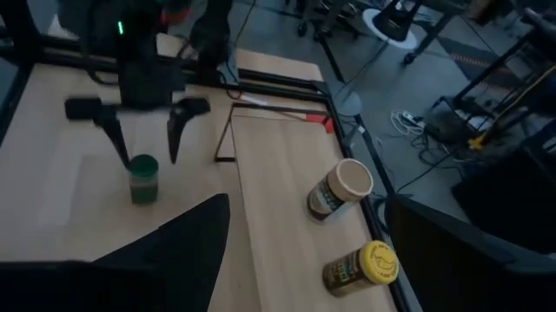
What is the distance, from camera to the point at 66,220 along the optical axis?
463 millimetres

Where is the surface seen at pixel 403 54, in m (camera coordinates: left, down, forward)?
(-1.499, -1.250, 3.424)

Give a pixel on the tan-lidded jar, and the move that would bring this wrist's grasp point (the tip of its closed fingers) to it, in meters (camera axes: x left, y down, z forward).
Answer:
[339, 190], offset (-0.069, 0.027, 0.275)

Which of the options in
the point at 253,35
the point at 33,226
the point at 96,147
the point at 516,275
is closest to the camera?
the point at 516,275

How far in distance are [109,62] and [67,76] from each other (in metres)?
0.091

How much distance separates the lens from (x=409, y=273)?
0.292 feet

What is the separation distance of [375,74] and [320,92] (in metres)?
2.263

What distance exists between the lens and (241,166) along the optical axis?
0.467 meters

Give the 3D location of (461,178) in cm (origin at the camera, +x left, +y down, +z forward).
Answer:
(-153.7, 18.2, 238.0)

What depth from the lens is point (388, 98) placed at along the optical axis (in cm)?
270.7

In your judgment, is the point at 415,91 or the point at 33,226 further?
the point at 415,91

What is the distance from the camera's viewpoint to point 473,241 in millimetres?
67

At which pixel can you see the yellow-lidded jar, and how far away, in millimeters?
(361, 268), 336 millimeters

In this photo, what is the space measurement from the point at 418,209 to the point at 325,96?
826mm

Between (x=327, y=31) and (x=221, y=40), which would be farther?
(x=327, y=31)

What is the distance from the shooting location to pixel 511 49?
2.537 meters

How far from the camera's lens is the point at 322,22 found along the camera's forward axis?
278.8 cm

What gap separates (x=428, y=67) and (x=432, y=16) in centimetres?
57.0

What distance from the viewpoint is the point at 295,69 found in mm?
931
